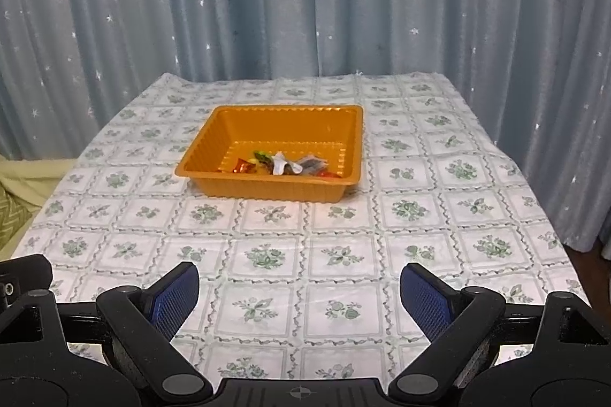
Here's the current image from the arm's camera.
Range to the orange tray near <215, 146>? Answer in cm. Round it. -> approximately 70cm
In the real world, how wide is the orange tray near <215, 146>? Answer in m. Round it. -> approximately 0.28m
